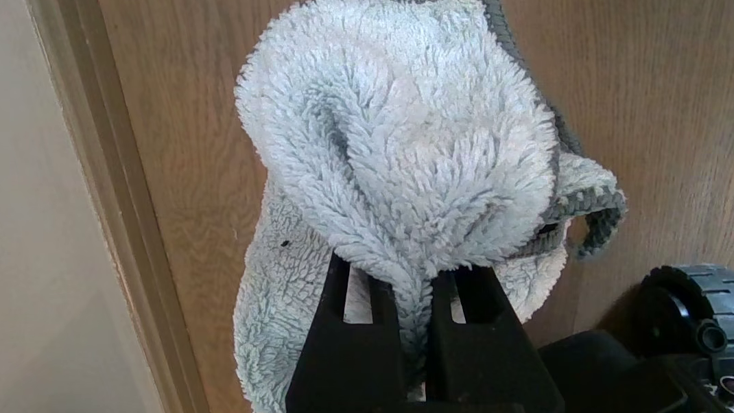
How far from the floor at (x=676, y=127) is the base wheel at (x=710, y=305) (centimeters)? ~17.6 centimeters
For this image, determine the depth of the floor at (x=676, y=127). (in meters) ~0.450 meters
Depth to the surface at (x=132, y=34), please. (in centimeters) ~40.3 centimeters
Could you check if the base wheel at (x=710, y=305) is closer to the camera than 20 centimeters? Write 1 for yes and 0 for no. 0
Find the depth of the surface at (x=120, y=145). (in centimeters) ~43.0 centimeters
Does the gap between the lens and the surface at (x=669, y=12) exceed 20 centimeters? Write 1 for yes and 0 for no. 1
